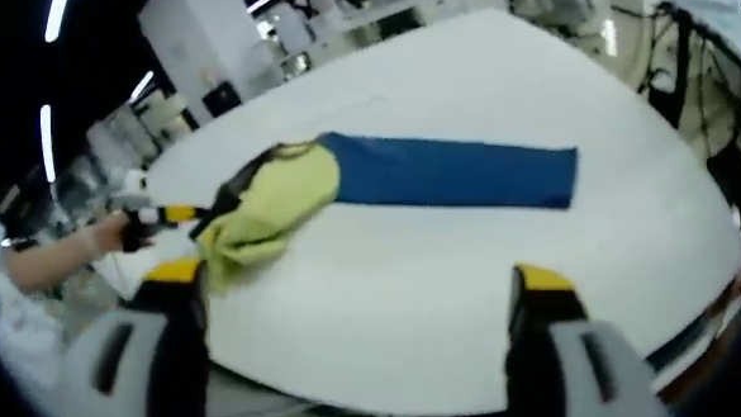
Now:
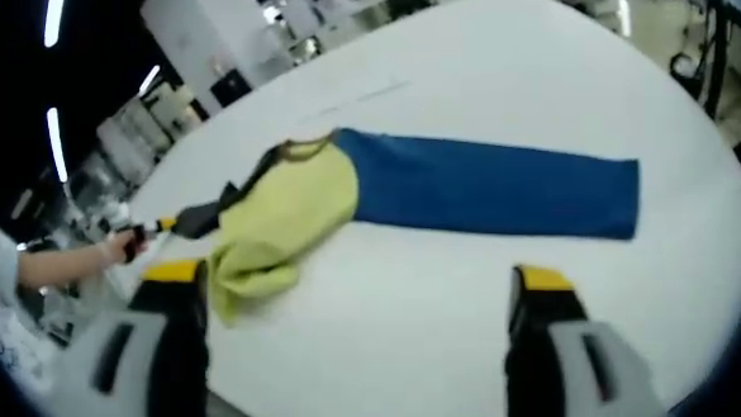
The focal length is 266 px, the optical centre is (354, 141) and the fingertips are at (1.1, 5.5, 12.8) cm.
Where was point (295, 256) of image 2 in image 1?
[285, 231]
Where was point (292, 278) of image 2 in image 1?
[283, 247]
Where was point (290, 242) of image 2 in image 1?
[281, 220]
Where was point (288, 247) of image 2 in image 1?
[278, 224]
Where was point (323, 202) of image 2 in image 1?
[310, 189]
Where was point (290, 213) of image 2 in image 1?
[281, 198]
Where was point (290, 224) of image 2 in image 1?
[281, 206]
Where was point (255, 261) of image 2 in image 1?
[249, 235]
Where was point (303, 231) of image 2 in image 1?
[292, 211]
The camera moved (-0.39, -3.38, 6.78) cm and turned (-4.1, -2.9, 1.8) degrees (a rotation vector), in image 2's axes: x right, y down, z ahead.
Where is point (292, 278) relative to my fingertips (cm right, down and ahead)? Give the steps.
In image 1: (283, 247)
Lens distortion: too large to triangulate
Depth ≈ 26.6 cm
Right of the camera ≈ -6.9 cm
Down from the camera ≈ 15.4 cm
From the fingertips = (right, down, depth) − fingertips = (-6.9, 15.4, 26.6) − (1.1, 5.5, 12.8) = (-8.0, 9.9, 13.8) cm
Between the fingers? no
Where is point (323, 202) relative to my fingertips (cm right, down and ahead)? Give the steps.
In image 1: (310, 189)
Lens distortion: small
With the camera's turn undone = (310, 189) rotated by (4.1, 2.9, -1.8) degrees = (325, 170)
Shift in y = 170 − 202 = -32 px
Pixels from centre = 170 − 141 = 29 px
Depth = (focal length × move down − pixels from centre × move ahead) ÷ shift = (266 × (-3.38) − 29 × 6.78) ÷ (-32) = (-899.08 − 196.62) ÷ (-32) = -1095.7 ÷ (-32) = 34.2 cm
Right of the camera = (x − centre x) × depth ÷ focal length = (323 − 354) × 34.2 ÷ 266 = -4.0 cm
Down from the camera = (y − centre y) × depth ÷ focal length = (202 − 141) × 34.2 ÷ 266 = 7.8 cm
From the fingertips = (right, down, depth) − fingertips = (-4.0, 7.8, 34.2) − (1.1, 5.5, 12.8) = (-5.1, 2.3, 21.4) cm
Between the fingers? no
